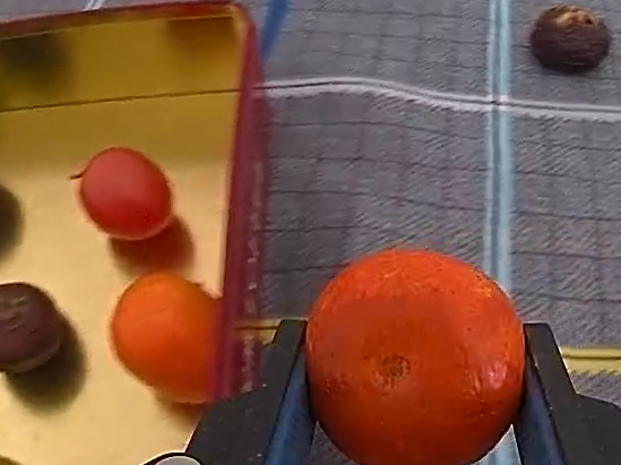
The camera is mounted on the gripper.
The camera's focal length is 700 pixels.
Question: When rendering a z-buffer whose values increase with distance from the camera, which has the smaller value, the orange mandarin at (414, 356) or the dark brown fruit at (569, 40)? Format: JSON
Answer: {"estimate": "the orange mandarin"}

Question: If a flash went off at the camera, which object would its light reach last, the dark brown fruit at (569, 40) or the orange mandarin at (414, 356)? Format: JSON
Answer: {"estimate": "the dark brown fruit"}

Question: To carry something from the orange mandarin at (414, 356) over to the dark brown fruit at (569, 40), which direction in the camera image does the arm travel, right or left? Format: JSON
Answer: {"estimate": "right"}

Question: If the wrist turned the camera away from the dark brown fruit at (569, 40), would it be turning right or left? Format: JSON
Answer: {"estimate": "left"}

Question: In a coordinate system for this image where y increases upward, would the dark brown fruit at (569, 40) get a lower y value than the orange mandarin at (414, 356)? Format: JSON
Answer: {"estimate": "no"}

